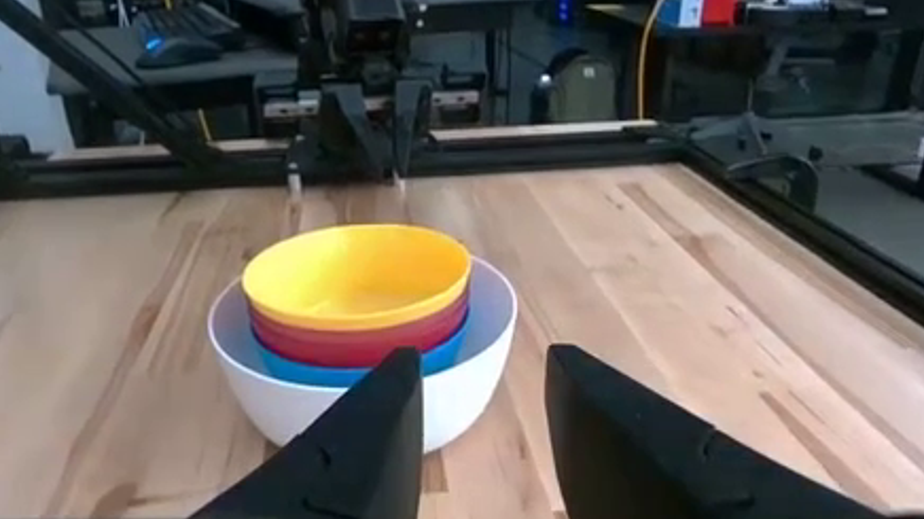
**Question:** How far in front of the end effector tip, along its axis, is the red bowl @ column 310, row 346, in cm? Roughly is fine. Number only.
**Answer:** 19

**Question:** Tool tip moves 20cm along its heading. Still short of the white bowl @ column 280, row 403 afterwards? Reply YES or NO.
**Answer:** NO

**Question:** Forward distance along the approach axis, fingertips to the yellow bowl @ column 346, row 276, in cm? Roughly is fine. Number only.
**Answer:** 28

**Question:** Is the yellow bowl @ column 346, row 276 on the left or right of the gripper as seen in the photo?
**Answer:** left

